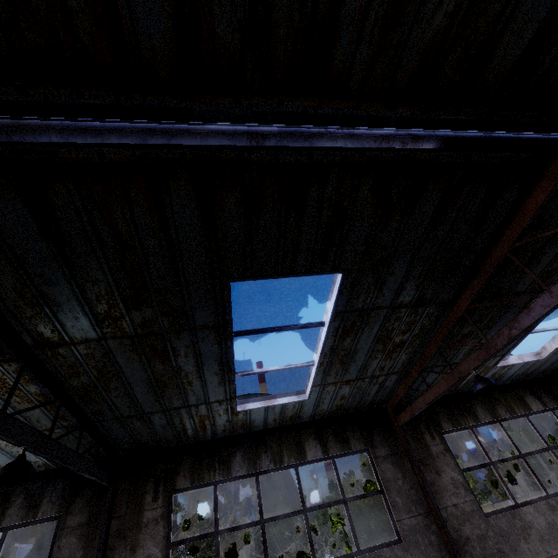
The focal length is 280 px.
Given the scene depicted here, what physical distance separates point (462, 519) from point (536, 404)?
5092 mm

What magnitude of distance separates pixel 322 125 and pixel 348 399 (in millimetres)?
7437

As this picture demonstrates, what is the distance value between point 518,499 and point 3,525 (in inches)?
1668

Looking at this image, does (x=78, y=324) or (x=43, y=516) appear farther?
(x=43, y=516)

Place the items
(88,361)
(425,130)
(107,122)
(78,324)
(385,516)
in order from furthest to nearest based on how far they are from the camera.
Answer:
(385,516), (88,361), (78,324), (425,130), (107,122)

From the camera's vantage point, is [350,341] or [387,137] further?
[350,341]

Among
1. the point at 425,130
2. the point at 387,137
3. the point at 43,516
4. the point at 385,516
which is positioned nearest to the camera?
the point at 387,137

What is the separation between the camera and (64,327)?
14.0ft

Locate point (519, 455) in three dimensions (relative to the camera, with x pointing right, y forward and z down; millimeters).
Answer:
(7318, 8500, 5379)

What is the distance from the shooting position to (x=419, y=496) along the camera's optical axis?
7.52 meters

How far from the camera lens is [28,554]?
6638 cm

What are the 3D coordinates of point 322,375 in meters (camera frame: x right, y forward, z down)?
(1.07, 6.89, 2.38)

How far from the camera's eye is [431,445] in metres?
8.41

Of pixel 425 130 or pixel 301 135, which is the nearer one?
pixel 301 135

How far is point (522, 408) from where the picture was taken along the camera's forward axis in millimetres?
9477

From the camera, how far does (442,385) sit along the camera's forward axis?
660cm

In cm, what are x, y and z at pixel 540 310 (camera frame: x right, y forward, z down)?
(415, 443, 51)

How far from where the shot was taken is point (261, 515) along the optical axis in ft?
23.0

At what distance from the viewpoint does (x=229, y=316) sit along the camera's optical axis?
15.7ft

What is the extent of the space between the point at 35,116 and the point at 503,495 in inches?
1936

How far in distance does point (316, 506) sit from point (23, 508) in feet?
23.3

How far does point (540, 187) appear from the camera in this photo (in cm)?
429

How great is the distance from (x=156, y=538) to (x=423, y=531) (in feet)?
21.4
